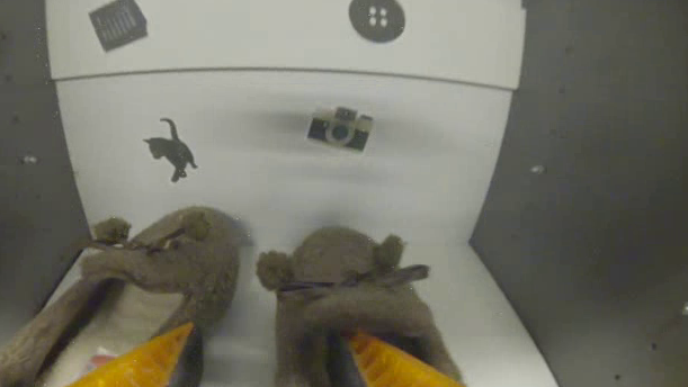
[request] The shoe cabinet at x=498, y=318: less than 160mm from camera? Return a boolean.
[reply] false
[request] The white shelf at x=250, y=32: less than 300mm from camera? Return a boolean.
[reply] true
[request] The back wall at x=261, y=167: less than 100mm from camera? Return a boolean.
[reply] false
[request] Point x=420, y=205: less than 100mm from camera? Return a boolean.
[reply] false
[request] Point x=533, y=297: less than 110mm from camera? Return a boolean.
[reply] false
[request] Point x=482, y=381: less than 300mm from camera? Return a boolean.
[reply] true
